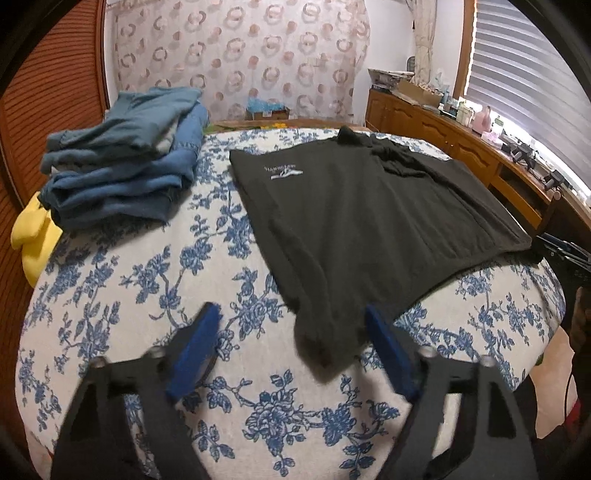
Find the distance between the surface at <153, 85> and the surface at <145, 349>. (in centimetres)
roughly 221.5 centimeters
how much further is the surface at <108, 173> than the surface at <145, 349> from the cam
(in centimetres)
By about 3.1 centimeters.
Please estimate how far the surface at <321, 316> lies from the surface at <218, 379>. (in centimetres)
Roughly 7.2 centimeters.
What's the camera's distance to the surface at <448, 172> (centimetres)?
It's 31.4 centimeters away.
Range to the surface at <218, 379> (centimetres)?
It's 10.7 centimeters away.
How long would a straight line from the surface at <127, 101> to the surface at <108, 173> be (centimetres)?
Roughly 20.4 centimeters.
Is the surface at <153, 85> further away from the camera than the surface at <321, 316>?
yes
